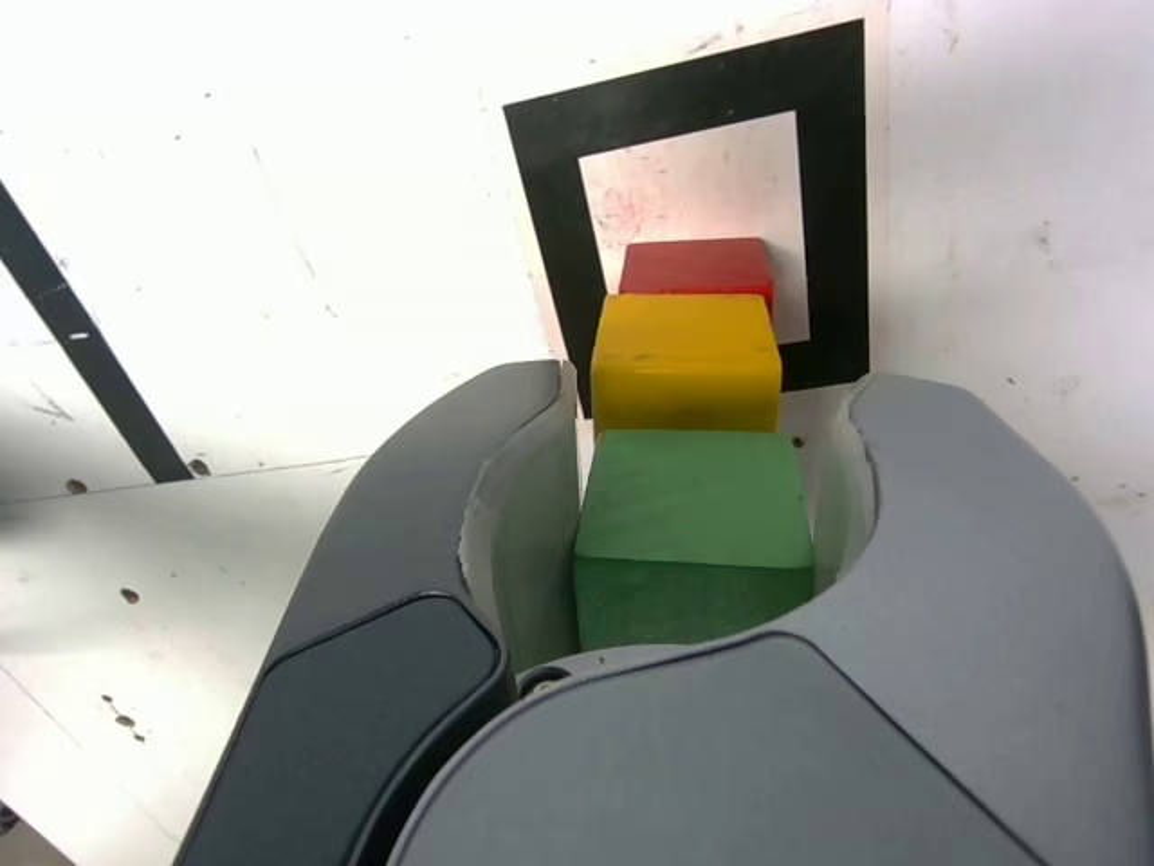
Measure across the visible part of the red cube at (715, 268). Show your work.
Actual size ≈ 4.3 cm
Edge pixels: (624, 257), (771, 275)
Size in the image = √((771 - 624)² + (275 - 257)²) = 148 px
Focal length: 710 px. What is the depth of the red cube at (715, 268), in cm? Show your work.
Depth = focal length · actual size / size in the image = 710 · 4.3 / 148 = 20.6 cm
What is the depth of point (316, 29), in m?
0.193
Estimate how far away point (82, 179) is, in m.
0.226
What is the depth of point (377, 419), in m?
0.265
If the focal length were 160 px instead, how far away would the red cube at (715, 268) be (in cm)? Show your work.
Depth = focal length · actual size / size in the image = 160 · 4.3 / 148 = 4.6 cm
